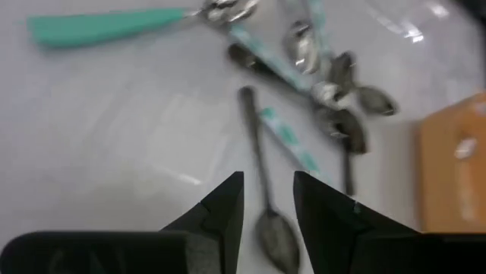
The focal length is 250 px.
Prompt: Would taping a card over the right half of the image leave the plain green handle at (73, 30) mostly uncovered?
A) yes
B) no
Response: A) yes

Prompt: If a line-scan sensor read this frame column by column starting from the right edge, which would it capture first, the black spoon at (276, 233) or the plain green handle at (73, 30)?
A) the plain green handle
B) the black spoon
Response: B) the black spoon

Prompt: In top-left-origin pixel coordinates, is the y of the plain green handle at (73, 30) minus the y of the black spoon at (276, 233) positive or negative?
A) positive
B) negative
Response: B) negative

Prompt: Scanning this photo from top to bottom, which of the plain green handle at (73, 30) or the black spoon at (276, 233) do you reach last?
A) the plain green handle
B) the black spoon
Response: B) the black spoon

